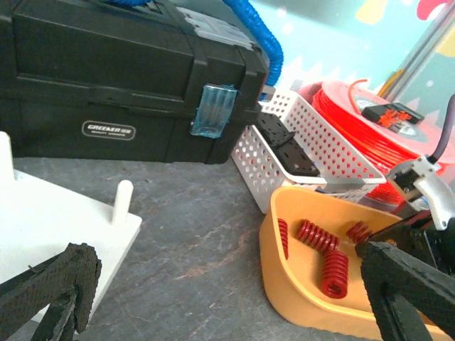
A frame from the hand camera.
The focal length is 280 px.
real length of the red large spring at pixel x=334, y=283 (centimetres)? Round it. Return JSON. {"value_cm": 6}
Please work out how wide the red large spring at pixel x=334, y=283 is. (Unit: centimetres) Round it. Return JSON. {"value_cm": 3}
Camera distance of the white base plate at pixel x=45, y=217 (centimetres)? Round it. Return JSON. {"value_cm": 27}
The red large spring at pixel x=334, y=283 is how far from the camera (centimetres)? Round it. Return JSON. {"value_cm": 33}
I want to know how far the white perforated basket at pixel x=263, y=180 is from the camera. (Unit: centimetres) Round it. Return JSON. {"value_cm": 40}
